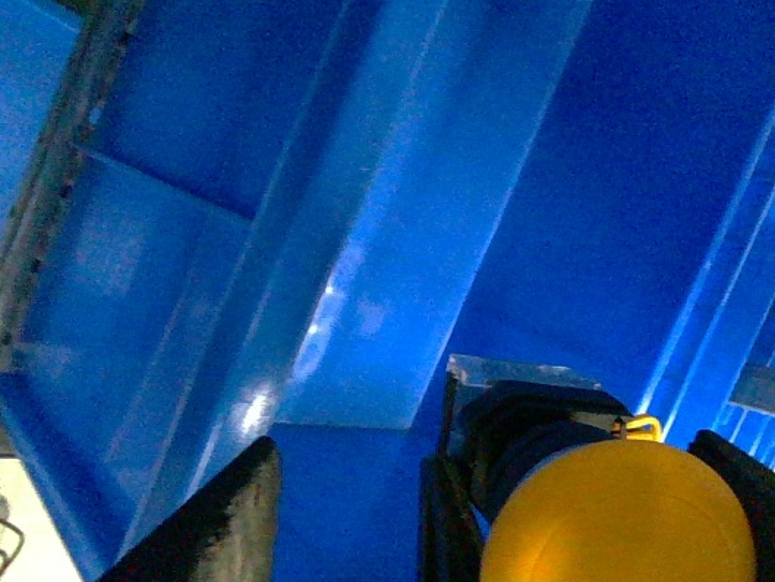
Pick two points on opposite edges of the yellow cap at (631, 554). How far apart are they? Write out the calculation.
Physical size ≈ 3.6 cm
Endpoints: (484, 554), (753, 554)
Size in the image = 753 - 484 = 269 px
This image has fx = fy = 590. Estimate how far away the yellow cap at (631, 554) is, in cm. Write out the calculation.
Depth = focal length × physical size / size in the image = 590 × 3.6 / 269 = 7.9 cm
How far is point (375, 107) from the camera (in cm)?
13.0
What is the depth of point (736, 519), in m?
0.077
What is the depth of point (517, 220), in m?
0.453
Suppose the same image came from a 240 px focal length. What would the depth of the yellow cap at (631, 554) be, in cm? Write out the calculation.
Depth = focal length × physical size / size in the image = 240 × 3.6 / 269 = 3.2 cm
